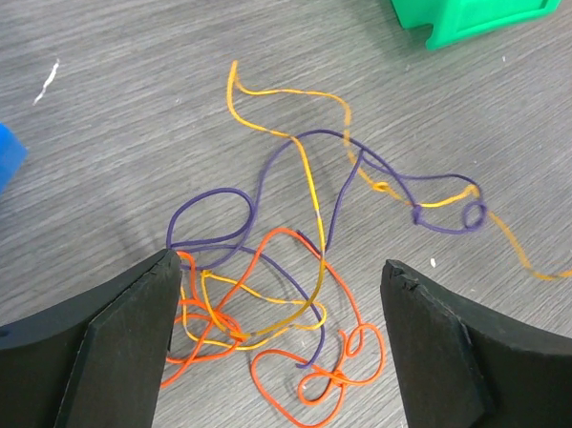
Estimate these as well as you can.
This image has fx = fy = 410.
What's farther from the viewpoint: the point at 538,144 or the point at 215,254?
point at 538,144
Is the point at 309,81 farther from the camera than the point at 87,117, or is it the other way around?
point at 309,81
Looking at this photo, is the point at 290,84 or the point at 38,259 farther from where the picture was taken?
point at 290,84
